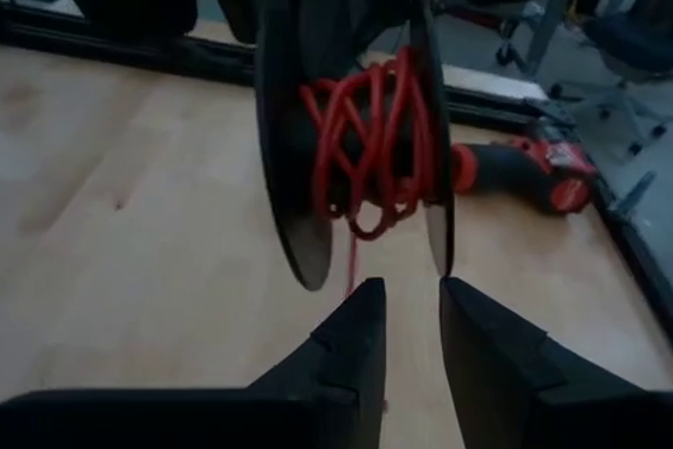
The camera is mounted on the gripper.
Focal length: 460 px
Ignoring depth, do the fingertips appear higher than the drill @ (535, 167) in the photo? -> No.
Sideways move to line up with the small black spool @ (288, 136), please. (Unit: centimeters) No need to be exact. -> Left by 3 cm.
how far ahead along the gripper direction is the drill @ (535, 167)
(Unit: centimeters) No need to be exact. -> About 37 cm.
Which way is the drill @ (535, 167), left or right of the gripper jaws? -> Right.
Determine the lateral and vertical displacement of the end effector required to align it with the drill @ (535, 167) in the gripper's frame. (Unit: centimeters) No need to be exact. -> Right by 16 cm / down by 6 cm.
